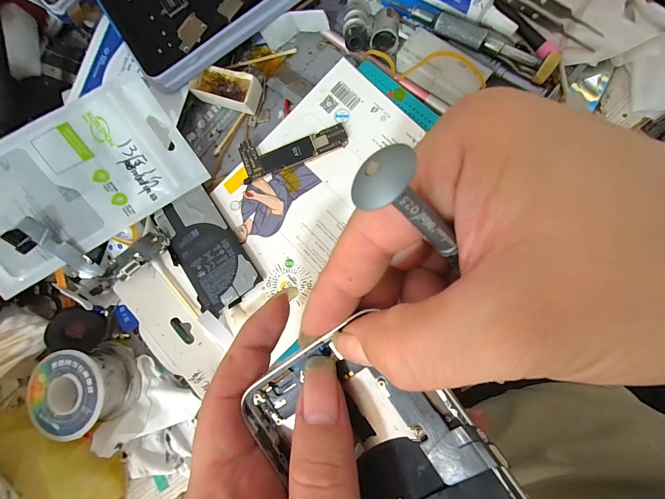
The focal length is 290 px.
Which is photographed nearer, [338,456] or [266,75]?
[338,456]

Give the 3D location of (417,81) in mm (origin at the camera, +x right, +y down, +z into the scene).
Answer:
(61, -121, 212)

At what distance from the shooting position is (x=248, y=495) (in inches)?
3.92

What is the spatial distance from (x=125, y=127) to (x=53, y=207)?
0.225 ft

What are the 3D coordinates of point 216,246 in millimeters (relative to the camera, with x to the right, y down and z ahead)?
(-81, -2, 205)

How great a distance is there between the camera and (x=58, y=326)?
0.197 meters

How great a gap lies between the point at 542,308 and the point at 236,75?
235 millimetres

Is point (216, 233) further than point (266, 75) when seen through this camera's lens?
No

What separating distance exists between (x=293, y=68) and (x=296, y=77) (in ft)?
0.035

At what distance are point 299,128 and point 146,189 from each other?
115mm

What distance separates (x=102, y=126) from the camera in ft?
0.636

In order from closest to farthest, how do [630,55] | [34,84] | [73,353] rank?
[73,353] → [630,55] → [34,84]

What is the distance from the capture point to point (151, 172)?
0.665ft

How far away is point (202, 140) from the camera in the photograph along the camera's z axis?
9.04 inches

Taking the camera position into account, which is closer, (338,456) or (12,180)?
(338,456)

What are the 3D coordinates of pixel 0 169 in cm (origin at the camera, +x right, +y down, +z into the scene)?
(-20.6, -5.0, 18.3)

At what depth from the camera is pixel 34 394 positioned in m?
0.186

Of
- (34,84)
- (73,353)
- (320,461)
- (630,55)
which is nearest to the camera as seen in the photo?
(320,461)

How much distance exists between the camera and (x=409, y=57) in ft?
0.669

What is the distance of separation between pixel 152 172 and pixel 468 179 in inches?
8.15

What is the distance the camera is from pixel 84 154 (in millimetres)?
192

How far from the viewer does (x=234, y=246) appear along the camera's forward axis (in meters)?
0.206

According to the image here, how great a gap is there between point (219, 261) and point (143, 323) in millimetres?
66
